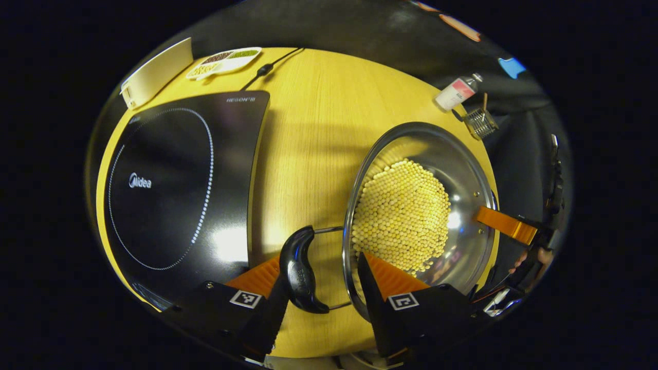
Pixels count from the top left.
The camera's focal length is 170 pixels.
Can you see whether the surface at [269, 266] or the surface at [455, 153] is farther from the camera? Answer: The surface at [455, 153].
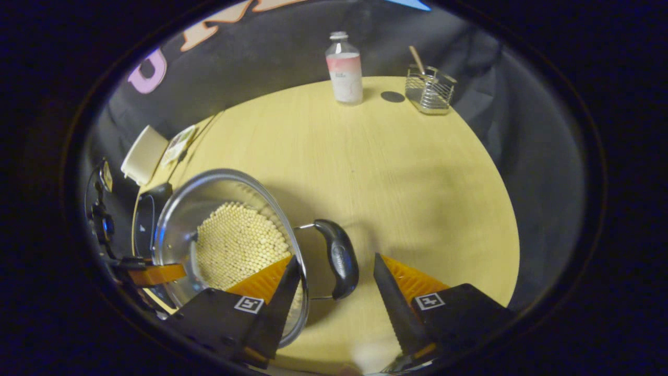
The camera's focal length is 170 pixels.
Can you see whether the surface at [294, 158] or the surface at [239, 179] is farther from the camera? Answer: The surface at [294, 158].
